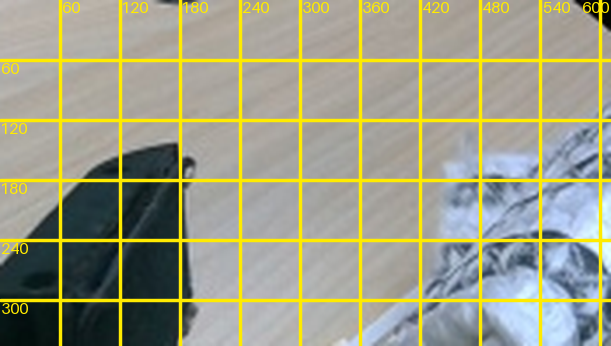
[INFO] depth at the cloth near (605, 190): 15.1 centimetres.
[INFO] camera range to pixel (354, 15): 46.6 centimetres.
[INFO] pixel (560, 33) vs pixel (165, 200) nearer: Pixel (165, 200).
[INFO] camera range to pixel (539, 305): 13.0 centimetres.
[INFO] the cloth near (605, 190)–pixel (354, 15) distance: 33.3 centimetres.
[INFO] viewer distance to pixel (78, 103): 37.5 centimetres.
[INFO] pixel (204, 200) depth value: 36.0 centimetres.
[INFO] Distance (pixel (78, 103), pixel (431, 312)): 26.8 centimetres.
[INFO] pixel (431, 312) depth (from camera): 15.1 centimetres.
